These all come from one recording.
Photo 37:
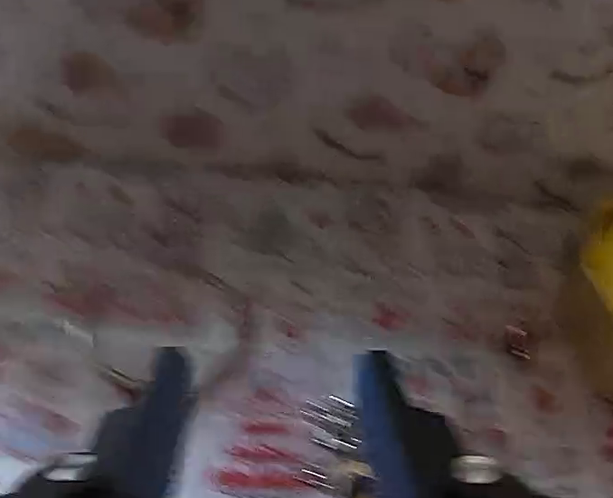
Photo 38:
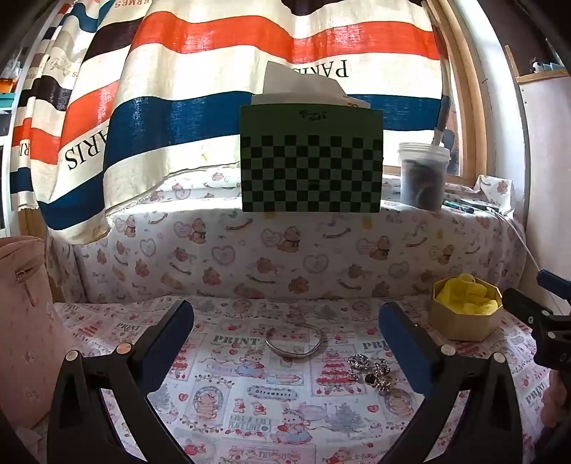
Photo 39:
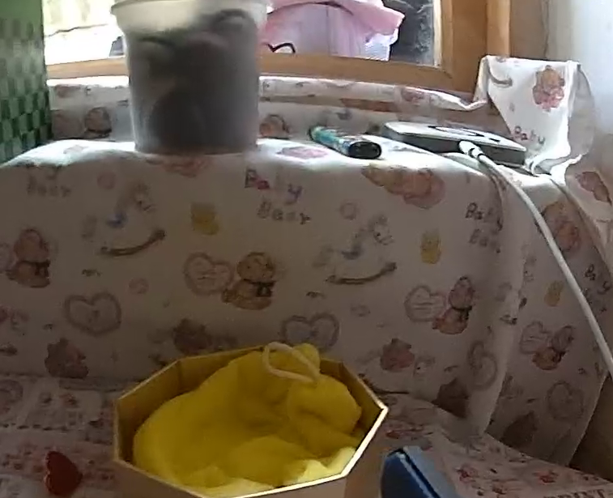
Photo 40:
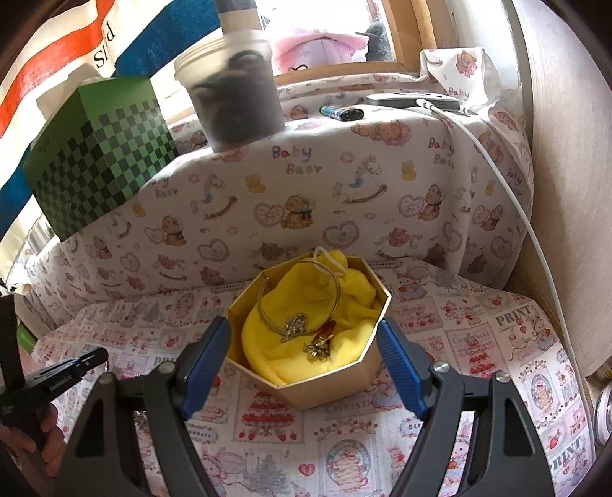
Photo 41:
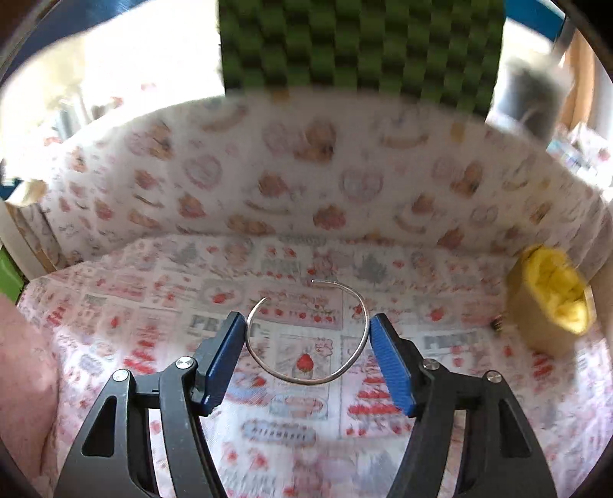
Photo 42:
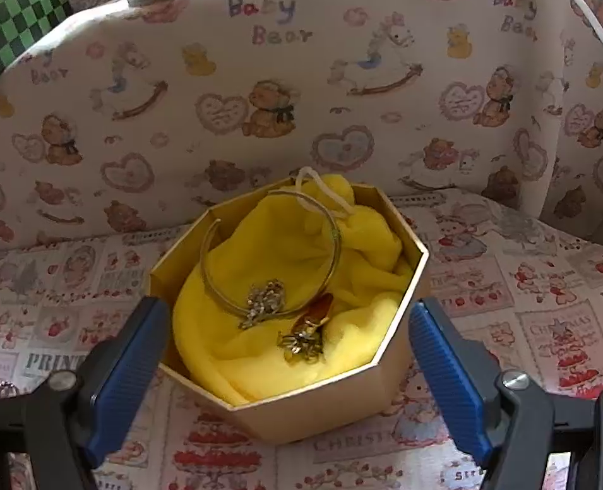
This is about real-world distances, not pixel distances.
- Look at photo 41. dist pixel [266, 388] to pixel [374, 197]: 16.6 cm
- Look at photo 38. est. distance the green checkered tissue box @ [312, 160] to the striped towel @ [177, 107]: 19.5 cm
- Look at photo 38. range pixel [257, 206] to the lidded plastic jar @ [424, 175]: 25.8 cm
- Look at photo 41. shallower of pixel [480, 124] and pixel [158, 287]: Pixel [480, 124]
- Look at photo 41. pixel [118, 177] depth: 17.5 cm
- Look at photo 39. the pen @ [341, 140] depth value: 30.0 cm
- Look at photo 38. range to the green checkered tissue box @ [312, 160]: 24.2 cm
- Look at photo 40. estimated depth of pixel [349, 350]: 13.7 cm
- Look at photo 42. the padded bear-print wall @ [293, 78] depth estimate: 18.0 cm
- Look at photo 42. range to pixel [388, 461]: 13.4 cm
